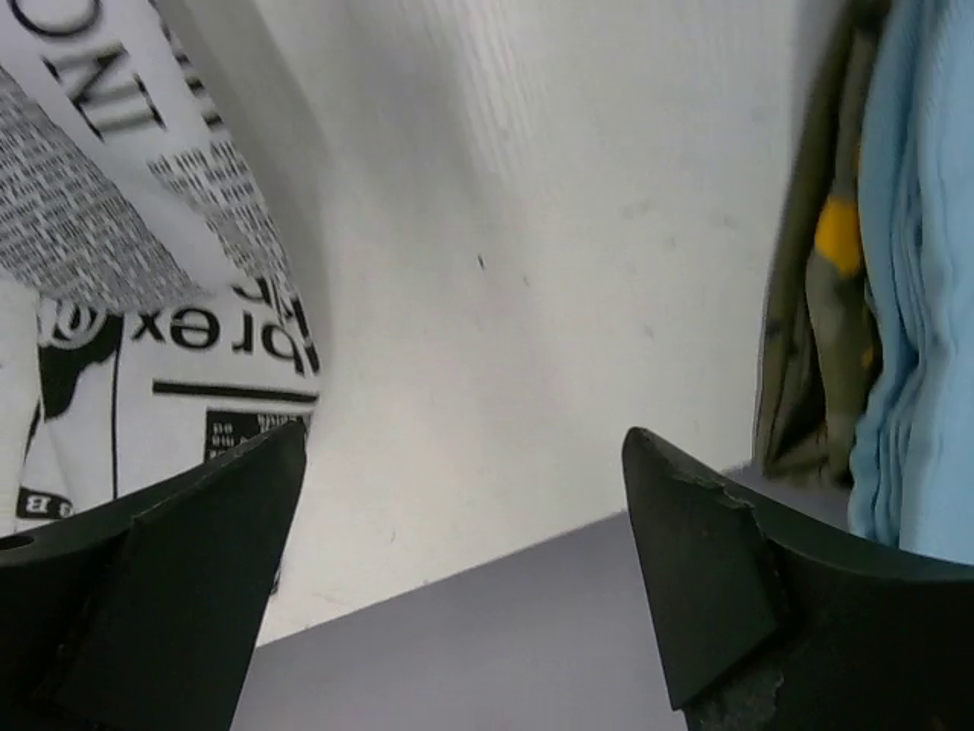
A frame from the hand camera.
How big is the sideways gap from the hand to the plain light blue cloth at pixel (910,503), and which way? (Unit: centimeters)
right 17.7
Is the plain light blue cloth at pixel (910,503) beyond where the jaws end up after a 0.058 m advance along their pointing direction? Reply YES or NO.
NO
